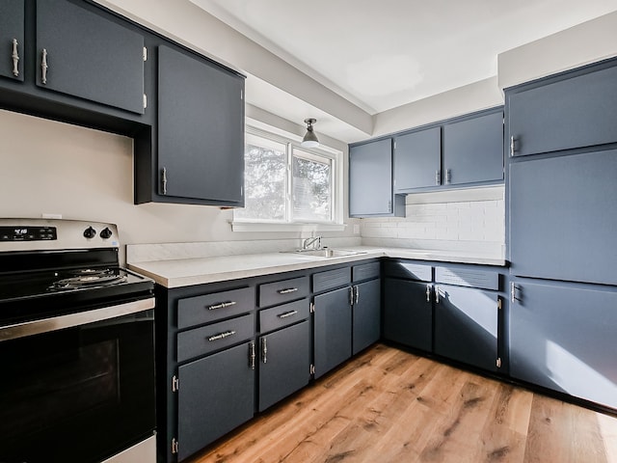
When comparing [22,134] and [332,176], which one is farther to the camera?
[332,176]

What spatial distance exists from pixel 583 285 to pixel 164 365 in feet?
8.29

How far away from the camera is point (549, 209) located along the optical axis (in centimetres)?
206

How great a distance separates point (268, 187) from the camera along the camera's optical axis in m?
2.77

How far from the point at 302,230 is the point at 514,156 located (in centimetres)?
184

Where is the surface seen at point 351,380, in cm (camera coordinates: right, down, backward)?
(32, 112, -226)

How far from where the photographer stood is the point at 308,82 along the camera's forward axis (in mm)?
2500

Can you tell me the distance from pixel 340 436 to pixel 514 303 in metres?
1.55

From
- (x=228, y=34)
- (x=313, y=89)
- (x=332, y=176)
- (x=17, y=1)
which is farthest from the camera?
(x=332, y=176)

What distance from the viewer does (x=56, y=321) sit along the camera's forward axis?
102 centimetres

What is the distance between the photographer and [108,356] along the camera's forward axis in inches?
45.9

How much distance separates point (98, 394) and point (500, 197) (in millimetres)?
3162

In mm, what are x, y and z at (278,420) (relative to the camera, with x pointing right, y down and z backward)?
(-182, 1127, -1789)

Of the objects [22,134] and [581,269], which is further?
[581,269]

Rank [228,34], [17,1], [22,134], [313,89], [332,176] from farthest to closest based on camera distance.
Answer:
[332,176]
[313,89]
[228,34]
[22,134]
[17,1]

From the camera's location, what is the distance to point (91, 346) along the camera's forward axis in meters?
1.12

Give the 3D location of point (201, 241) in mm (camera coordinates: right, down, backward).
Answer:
(-774, 73, -2154)

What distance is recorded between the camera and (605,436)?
5.46 feet

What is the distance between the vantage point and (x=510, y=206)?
87.8 inches

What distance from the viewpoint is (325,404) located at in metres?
1.95

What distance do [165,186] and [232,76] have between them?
34.5 inches

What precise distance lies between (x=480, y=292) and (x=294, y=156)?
6.78 ft
